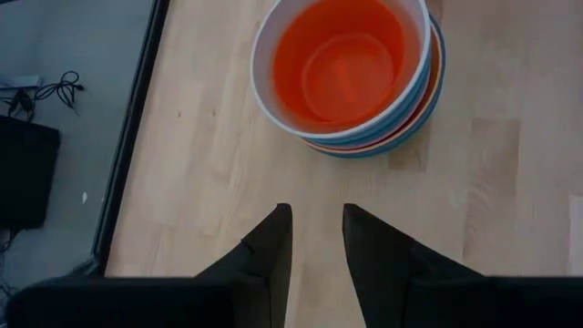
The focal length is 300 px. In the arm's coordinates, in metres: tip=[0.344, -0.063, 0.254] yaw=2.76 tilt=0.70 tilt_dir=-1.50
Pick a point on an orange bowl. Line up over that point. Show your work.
Orange bowl: pixel (346, 63)
Spot straight below the gripper: (380, 239)
Error right in the image ~ -0.011 m
Error up in the image ~ 0.167 m
Image right, in the arm's axes = (cos(yaw), sin(yaw)) = (cos(2.76), sin(2.76)) = (-0.928, 0.372)
Image up, in the arm's axes = (-sin(yaw), cos(yaw)) = (-0.372, -0.928)
Move = error right * image right + error up * image up = -0.011 * (-0.928, 0.372) + 0.167 * (-0.372, -0.928) = (-0.052, -0.159) m
Target = tip + move = (0.344, -0.063) + (-0.052, -0.159) = (0.292, -0.222) m
Length of the move = sqrt((-0.052)**2 + (-0.159)**2) = 0.167 m
Lined up before moving (within 0.02 m)? 0.167 >= 0.02, so no
